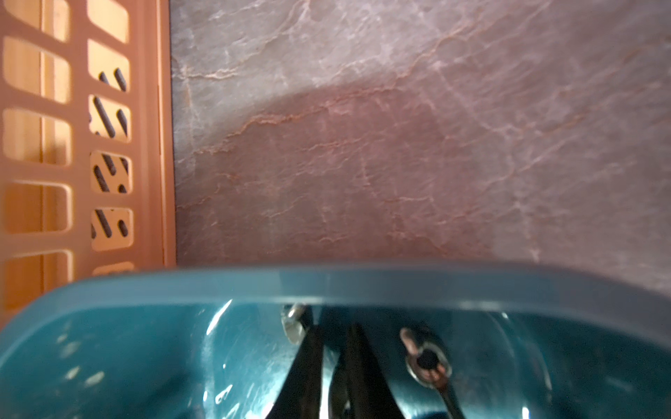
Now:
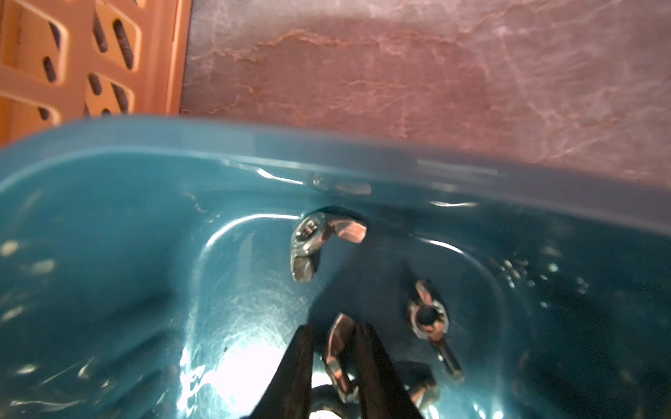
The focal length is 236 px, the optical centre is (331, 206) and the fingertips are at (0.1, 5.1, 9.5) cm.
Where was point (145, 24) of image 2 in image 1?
[134, 153]
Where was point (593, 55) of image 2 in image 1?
[536, 62]
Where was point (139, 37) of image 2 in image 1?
[131, 164]
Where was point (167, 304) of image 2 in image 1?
[187, 385]
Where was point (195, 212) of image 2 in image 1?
[192, 307]
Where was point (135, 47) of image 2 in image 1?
[128, 173]
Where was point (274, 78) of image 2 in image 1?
[245, 161]
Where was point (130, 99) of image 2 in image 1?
[130, 216]
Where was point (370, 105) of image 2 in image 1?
[331, 163]
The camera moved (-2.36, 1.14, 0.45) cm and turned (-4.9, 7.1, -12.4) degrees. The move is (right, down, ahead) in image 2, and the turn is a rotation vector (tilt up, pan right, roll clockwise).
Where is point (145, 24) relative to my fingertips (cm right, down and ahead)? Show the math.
Same point in image 1: (134, 153)
Lens distortion: small
With the camera's turn undone = (134, 153) rotated by (4.9, -7.1, 12.4) degrees = (92, 72)
Disparity in x = 92 - 145 = -53 px
Pixels from centre = 92 - 331 = -239 px
Depth = (focal length * move right - pixels from centre * move ahead) / disparity = (236 * (-2.36) - (-239) * 0.45) / (-53) = (-556.96 - (-107.55)) / (-53) = -449.41 / (-53) = 8.5 cm
Right of the camera ≈ -6.7 cm
Down from the camera ≈ -6.1 cm
Offset = (right, down, depth) - fingertips = (-6.7, -6.1, 8.5) - (0.1, 5.1, 9.5) = (-6.8, -11.2, -1.0) cm
Between the fingers? no
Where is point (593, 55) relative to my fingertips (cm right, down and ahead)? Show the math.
Same point in image 1: (536, 62)
Lens distortion: small
With the camera's turn undone = (536, 62) rotated by (4.9, -7.1, 12.4) degrees = (523, 92)
Disparity in x = 523 - 593 = -70 px
Pixels from centre = 523 - 331 = 192 px
Depth = (focal length * move right - pixels from centre * move ahead) / disparity = (236 * (-2.36) - 192 * 0.45) / (-70) = (-556.96 - 86.4) / (-70) = -643.36 / (-70) = 9.2 cm
Right of the camera ≈ 10.3 cm
Down from the camera ≈ -5.5 cm
Offset = (right, down, depth) - fingertips = (10.3, -5.5, 9.2) - (0.1, 5.1, 9.5) = (10.2, -10.6, -0.3) cm
Between the fingers? no
